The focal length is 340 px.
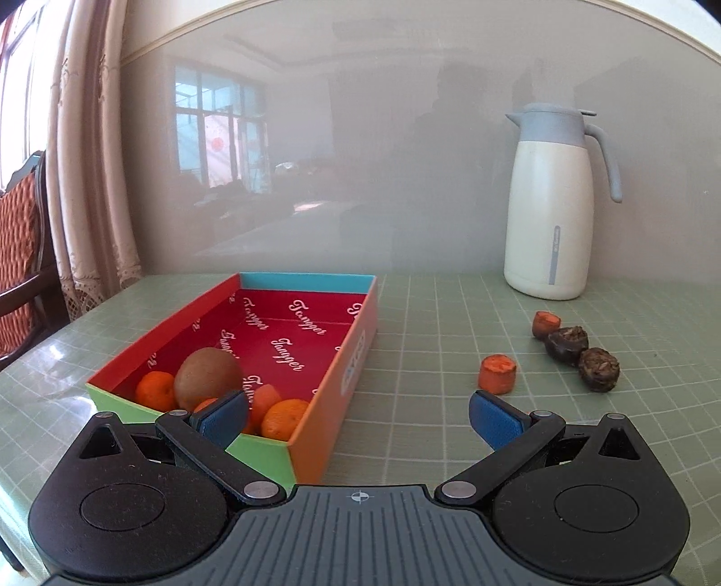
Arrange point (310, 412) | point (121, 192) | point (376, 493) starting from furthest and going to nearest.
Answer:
point (121, 192) → point (310, 412) → point (376, 493)

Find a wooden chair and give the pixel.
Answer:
(20,253)

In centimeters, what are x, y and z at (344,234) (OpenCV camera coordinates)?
(-2.6, -12.9, 55.2)

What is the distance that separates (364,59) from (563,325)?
0.484 meters

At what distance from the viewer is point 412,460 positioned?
0.193 m

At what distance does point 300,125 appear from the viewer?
0.492m

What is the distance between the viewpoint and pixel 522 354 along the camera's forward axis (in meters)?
0.292

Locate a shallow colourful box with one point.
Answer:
(356,356)

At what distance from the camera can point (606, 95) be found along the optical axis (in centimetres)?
35.6

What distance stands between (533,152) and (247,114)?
46.6 cm

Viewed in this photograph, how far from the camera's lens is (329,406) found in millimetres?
191

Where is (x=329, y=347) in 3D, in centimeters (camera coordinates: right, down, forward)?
(-2.9, 3.4, 32.4)

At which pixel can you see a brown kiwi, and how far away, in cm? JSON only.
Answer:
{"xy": [205, 377], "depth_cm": 21.0}

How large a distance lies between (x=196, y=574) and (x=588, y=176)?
1.609 ft

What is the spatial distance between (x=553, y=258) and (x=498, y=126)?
22.9cm

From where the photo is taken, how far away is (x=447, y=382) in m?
0.266

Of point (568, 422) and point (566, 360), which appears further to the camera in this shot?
point (566, 360)

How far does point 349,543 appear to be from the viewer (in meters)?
0.047

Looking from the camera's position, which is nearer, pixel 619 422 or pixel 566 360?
pixel 619 422

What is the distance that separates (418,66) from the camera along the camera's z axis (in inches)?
16.43
